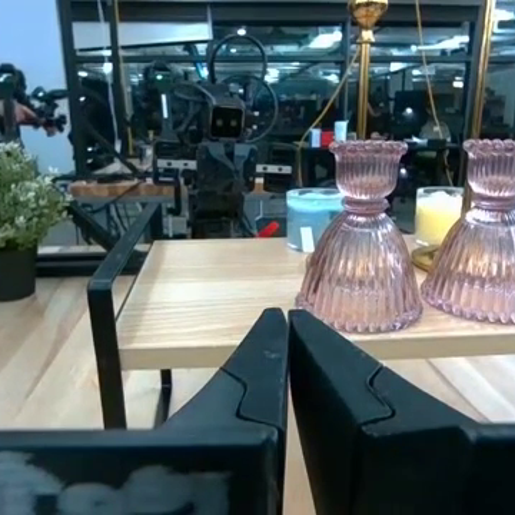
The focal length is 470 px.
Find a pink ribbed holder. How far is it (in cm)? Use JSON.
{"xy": [359, 288], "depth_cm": 23.3}
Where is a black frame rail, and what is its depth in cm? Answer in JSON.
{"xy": [108, 369], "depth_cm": 21.6}
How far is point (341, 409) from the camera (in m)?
0.07
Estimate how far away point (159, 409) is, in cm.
41.3
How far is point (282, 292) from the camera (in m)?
0.29
